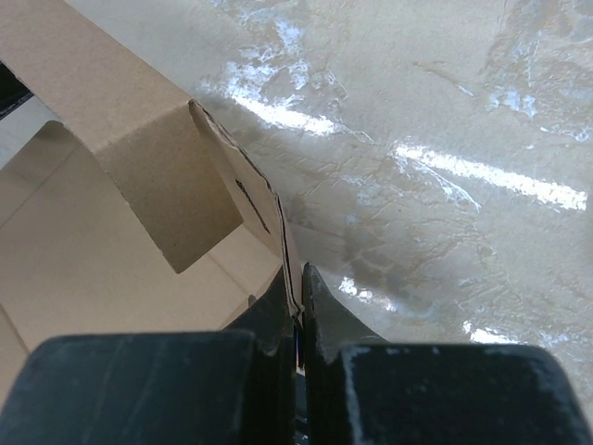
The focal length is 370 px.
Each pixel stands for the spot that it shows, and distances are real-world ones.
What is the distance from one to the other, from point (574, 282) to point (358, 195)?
14.4cm

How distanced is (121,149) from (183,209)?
1.18 inches

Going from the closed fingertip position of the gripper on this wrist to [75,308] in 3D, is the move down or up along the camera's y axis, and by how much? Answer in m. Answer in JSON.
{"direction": "down", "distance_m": 0.038}

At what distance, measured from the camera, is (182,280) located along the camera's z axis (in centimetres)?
23.7

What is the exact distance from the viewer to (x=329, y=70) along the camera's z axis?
0.260 metres

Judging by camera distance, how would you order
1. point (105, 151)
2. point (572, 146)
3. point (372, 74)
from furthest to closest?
point (372, 74)
point (572, 146)
point (105, 151)

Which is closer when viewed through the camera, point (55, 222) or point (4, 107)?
point (4, 107)

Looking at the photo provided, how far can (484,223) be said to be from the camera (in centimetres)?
23.4

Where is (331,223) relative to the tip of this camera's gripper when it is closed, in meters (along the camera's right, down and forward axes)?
(0.021, -0.021, 0.115)

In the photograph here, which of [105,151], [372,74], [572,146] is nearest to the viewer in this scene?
[105,151]

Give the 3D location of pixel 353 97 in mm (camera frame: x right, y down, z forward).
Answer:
(35, -92, 256)

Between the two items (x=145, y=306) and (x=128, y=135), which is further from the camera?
(x=145, y=306)

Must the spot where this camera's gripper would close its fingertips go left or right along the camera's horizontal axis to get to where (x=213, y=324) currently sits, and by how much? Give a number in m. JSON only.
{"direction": "left", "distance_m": 0.055}

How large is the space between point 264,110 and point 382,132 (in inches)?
3.55

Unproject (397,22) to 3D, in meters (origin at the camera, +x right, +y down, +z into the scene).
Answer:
(0.064, -0.139, 0.245)

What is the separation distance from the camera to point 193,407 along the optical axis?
1.18 inches

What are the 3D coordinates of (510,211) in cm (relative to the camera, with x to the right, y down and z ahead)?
(13.1, -1.0, 22.9)

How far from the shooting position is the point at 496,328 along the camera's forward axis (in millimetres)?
234

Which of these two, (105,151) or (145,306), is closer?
(105,151)

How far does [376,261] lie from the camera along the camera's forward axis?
10.04 inches

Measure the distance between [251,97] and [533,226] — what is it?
0.705ft

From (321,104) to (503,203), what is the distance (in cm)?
13.9

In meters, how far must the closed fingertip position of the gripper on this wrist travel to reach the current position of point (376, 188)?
0.125

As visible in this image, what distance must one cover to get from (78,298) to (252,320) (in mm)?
221

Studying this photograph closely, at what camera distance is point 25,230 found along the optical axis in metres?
0.273

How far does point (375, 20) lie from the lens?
24.9 cm

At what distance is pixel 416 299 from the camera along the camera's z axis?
0.814ft
